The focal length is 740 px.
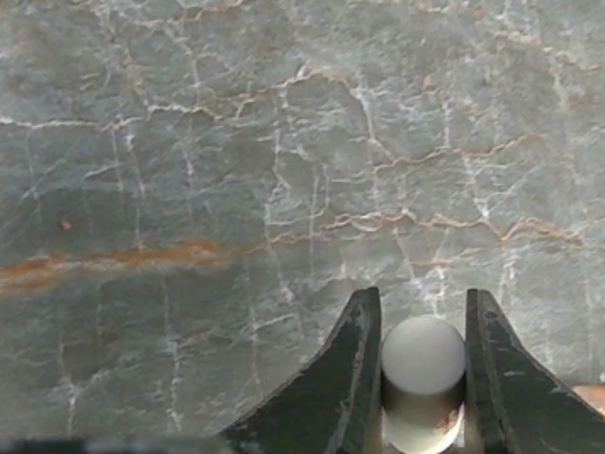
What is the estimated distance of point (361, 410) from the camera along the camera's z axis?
8.9 cm

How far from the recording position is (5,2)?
0.521 feet

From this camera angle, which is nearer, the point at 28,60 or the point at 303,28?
the point at 28,60

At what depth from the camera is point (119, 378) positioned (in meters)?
0.164

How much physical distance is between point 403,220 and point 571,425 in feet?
0.381

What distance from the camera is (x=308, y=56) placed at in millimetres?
184

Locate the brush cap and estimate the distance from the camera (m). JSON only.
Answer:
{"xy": [422, 366], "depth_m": 0.110}

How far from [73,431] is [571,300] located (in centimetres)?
13.9

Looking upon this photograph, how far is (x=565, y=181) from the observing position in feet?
0.704

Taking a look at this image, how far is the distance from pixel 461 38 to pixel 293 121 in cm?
5.8

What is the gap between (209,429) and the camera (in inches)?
6.70

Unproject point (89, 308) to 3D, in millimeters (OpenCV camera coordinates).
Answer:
(-43, 17, 162)

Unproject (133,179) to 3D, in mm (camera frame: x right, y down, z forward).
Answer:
(-35, -10, 167)

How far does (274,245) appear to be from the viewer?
0.178 m

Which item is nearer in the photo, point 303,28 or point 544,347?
point 303,28

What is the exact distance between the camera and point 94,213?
0.163 meters

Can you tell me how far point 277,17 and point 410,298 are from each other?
0.078 metres

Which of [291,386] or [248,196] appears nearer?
[291,386]
